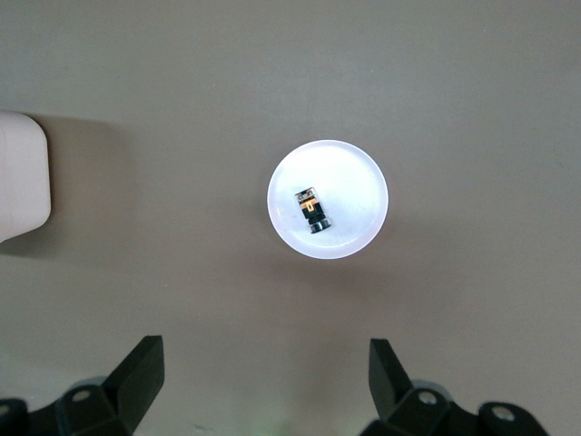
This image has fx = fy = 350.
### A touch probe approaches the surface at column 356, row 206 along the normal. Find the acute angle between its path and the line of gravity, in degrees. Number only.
2

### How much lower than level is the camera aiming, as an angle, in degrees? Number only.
78

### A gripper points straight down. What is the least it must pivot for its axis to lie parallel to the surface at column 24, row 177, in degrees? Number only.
12

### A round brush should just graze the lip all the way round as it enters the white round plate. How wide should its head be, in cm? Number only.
17

